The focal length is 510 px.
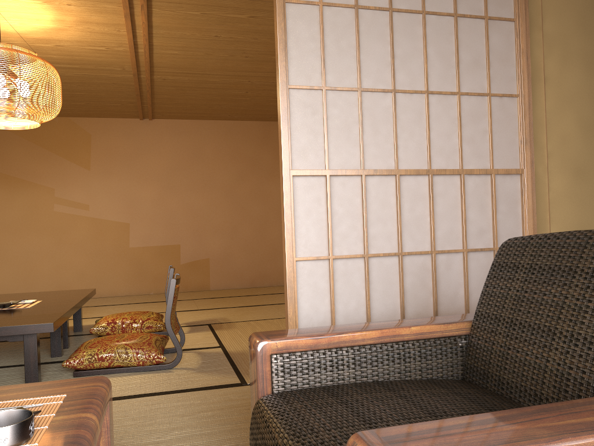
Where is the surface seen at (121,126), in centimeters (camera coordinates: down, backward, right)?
(-150, -725, -247)

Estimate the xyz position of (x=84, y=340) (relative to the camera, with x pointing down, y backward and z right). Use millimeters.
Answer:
(856, -4106, -1693)

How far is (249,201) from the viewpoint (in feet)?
25.3

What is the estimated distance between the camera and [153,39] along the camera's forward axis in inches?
174

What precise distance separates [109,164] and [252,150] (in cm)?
203

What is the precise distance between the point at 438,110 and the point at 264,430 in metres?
2.65

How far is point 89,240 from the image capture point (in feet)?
23.4

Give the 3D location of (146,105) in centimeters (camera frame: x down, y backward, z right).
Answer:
(-164, -662, -194)

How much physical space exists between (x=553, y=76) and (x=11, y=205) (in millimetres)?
6812

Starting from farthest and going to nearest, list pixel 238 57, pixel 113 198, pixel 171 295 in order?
1. pixel 113 198
2. pixel 238 57
3. pixel 171 295

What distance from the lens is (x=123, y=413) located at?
235 cm

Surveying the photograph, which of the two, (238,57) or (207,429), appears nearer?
(207,429)

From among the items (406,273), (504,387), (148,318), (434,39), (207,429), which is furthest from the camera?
(148,318)

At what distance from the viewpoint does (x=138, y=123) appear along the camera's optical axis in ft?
24.0

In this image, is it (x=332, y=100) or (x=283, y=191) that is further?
(x=332, y=100)

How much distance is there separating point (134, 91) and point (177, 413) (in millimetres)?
4582

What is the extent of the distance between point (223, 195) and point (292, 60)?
4.94 meters

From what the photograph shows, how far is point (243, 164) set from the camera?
7.69 meters

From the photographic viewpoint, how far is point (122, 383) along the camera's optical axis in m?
2.84

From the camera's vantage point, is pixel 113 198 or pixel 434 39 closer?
pixel 434 39

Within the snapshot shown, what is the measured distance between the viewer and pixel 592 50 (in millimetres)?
2148

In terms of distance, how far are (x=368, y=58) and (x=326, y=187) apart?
5.67 ft

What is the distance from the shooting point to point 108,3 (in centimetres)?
372
